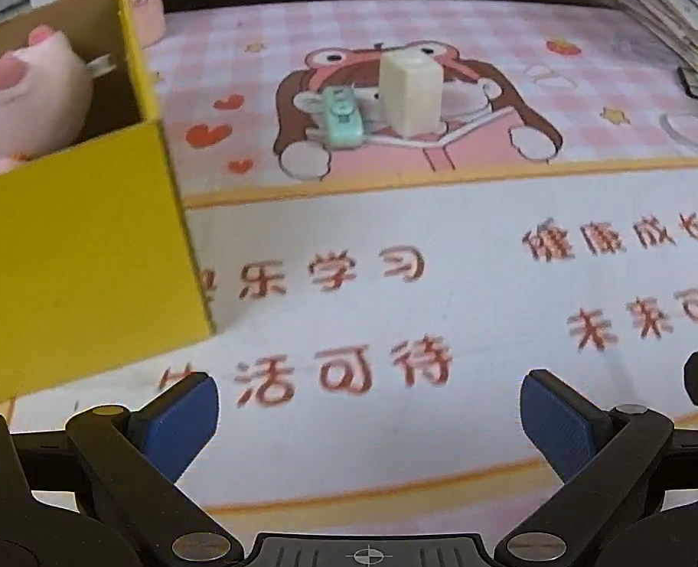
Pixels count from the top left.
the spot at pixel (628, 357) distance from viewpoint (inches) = 10
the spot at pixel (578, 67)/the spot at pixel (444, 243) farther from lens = spot at pixel (578, 67)
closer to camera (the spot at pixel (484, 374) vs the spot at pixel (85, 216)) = spot at pixel (85, 216)
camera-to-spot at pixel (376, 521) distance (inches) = 8
